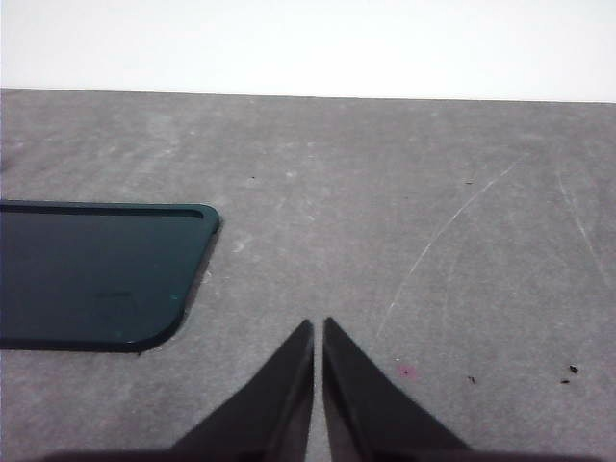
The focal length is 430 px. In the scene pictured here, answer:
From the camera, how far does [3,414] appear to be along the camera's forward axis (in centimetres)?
22.6

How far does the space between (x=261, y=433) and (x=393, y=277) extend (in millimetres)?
262

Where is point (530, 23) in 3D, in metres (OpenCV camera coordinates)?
(0.305, -0.293, 0.618)

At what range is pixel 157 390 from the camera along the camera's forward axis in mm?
241

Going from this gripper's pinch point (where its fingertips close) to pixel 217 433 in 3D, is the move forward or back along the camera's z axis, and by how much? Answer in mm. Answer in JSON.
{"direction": "back", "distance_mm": 52}

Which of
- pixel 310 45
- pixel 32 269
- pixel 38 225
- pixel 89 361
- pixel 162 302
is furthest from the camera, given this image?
pixel 310 45

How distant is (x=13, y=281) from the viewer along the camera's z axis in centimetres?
31.0

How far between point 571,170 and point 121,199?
0.472 metres

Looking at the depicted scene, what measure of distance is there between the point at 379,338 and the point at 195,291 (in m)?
0.133

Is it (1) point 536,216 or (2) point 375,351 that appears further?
(1) point 536,216

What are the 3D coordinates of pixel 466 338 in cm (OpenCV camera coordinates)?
(9.5, 6.9, 27.4)

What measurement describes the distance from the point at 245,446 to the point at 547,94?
2.461 ft

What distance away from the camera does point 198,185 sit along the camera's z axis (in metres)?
0.442

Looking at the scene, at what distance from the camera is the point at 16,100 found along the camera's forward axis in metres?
0.663

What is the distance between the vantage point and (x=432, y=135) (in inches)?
22.26

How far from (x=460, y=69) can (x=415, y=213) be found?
36.6 cm

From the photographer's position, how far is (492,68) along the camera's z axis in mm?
656

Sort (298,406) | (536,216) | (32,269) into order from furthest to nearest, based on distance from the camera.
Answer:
(536,216), (32,269), (298,406)

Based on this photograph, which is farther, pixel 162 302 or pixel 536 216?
pixel 536 216

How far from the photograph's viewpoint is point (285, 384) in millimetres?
86

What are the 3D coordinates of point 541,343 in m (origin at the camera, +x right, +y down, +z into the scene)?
(0.141, 0.071, 0.272)

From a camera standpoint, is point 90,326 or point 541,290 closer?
point 90,326

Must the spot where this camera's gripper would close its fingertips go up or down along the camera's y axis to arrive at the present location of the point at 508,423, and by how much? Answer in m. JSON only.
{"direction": "down", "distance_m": 0.071}

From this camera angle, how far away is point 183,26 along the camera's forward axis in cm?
63.9

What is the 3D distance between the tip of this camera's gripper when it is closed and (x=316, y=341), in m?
0.153

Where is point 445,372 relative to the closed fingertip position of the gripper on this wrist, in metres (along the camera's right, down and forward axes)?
(0.074, 0.053, 0.129)

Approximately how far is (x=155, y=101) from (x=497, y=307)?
0.575m
